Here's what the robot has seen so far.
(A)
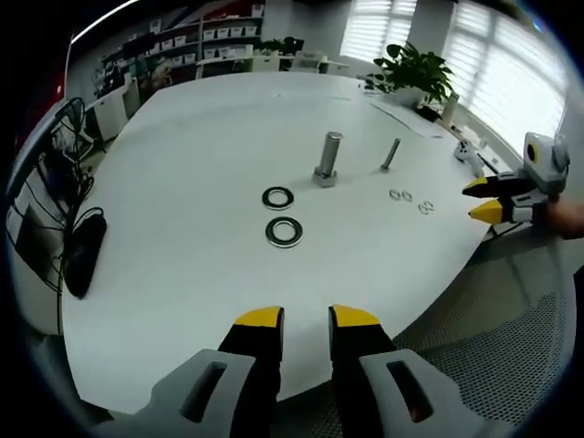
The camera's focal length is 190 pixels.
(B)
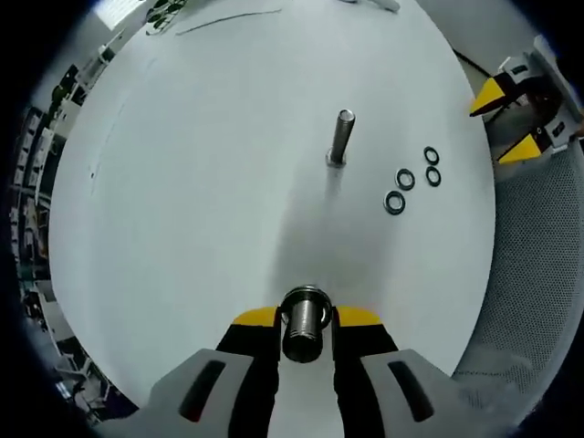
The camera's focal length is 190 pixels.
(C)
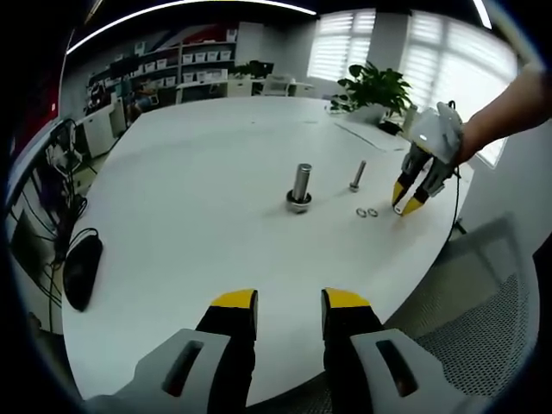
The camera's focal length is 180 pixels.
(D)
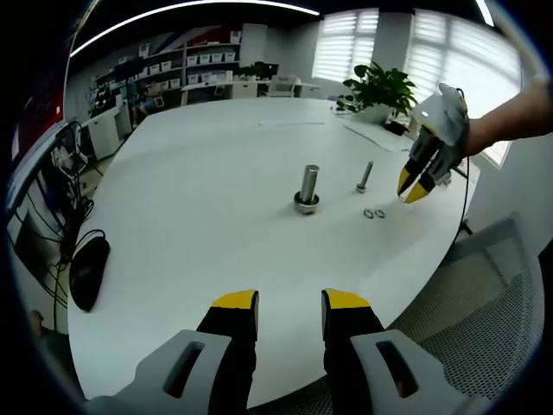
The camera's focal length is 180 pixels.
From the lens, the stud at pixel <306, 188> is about 24.1 cm away.
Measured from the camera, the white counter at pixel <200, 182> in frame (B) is 15.5 cm away.
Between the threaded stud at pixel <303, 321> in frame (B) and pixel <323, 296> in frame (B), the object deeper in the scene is pixel <323, 296> in frame (B).
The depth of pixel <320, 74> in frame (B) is 16.0 cm.
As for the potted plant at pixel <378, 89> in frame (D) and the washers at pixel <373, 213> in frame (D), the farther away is the potted plant.
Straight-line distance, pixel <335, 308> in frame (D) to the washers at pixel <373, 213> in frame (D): 23.2 cm.
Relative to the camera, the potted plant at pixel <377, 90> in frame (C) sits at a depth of 71.2 cm.
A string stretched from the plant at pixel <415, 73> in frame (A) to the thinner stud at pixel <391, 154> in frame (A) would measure 78.2 cm.
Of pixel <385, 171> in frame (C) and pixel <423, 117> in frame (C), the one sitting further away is pixel <385, 171> in frame (C).
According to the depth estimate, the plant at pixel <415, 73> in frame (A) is 58.8 cm from the camera.
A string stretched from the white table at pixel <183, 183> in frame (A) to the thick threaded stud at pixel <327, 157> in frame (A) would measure 18.8 cm.
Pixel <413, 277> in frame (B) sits 14.0 cm from the camera.
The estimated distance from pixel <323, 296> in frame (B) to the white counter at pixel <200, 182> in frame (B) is 14.0 cm.
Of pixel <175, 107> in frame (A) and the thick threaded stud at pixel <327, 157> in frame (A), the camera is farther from pixel <175, 107> in frame (A).
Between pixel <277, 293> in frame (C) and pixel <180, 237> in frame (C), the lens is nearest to pixel <277, 293> in frame (C).
